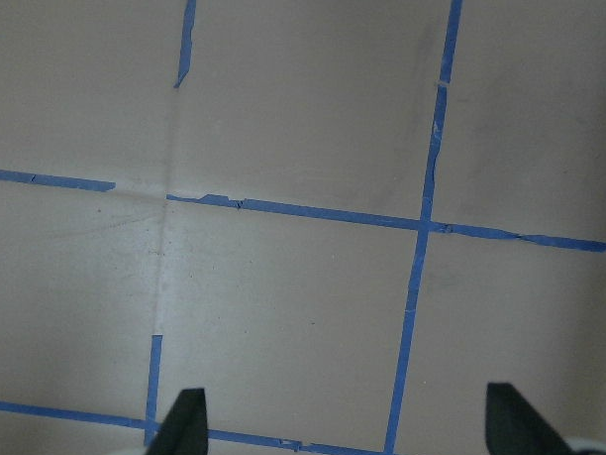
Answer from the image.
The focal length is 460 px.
Where in the image do you see the table, and how far from the camera (in centimetres)? Not visible? Then just say skip.
<347, 433>, 46.7 centimetres
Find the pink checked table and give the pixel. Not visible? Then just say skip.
skip
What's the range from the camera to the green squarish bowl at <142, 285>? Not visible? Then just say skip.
skip
Please tell me the depth of point <20, 182> as seen from the camera.
Approximately 45.7 centimetres
